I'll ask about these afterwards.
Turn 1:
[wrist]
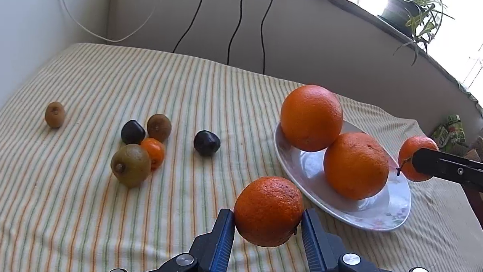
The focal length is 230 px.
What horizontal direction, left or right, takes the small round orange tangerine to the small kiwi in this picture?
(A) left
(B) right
(A) left

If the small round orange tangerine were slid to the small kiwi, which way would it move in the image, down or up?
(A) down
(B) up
(B) up

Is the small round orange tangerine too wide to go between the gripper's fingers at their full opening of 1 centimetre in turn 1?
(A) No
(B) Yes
(B) Yes

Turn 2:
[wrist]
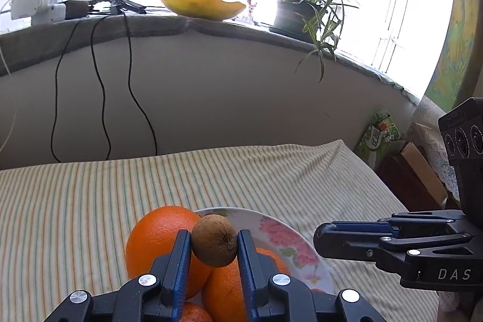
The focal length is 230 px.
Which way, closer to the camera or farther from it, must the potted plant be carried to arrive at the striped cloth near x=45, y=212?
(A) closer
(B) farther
(A) closer

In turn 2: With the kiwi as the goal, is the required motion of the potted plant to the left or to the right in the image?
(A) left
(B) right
(A) left

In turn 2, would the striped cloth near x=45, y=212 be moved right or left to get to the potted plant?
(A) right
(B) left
(A) right

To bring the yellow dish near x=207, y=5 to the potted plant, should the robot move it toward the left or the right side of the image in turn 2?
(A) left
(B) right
(B) right

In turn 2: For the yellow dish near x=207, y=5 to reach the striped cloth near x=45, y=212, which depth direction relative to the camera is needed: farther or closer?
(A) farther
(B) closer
(B) closer

